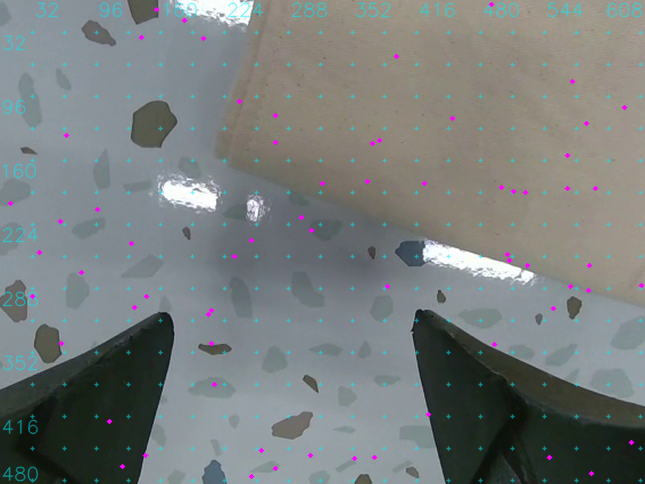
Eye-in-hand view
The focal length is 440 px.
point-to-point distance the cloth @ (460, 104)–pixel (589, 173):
5.4 cm
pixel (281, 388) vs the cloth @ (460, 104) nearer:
the cloth @ (460, 104)
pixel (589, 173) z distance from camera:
15.9 cm
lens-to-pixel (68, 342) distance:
19.4 cm
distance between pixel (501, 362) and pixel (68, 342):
18.1 cm
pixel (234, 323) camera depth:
18.8 cm
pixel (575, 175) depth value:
15.9 cm
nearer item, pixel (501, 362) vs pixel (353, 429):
pixel (501, 362)
